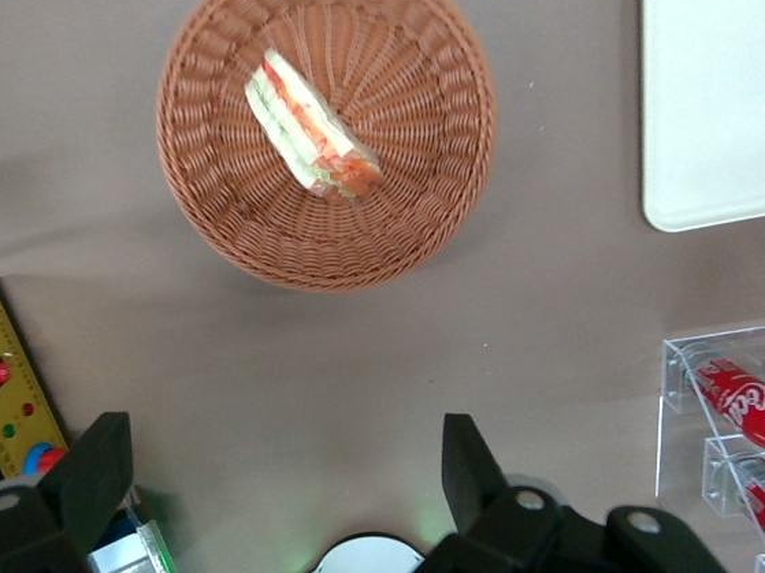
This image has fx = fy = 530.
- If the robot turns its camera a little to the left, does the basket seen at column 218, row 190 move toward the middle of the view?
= yes
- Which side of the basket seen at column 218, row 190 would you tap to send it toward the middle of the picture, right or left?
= left
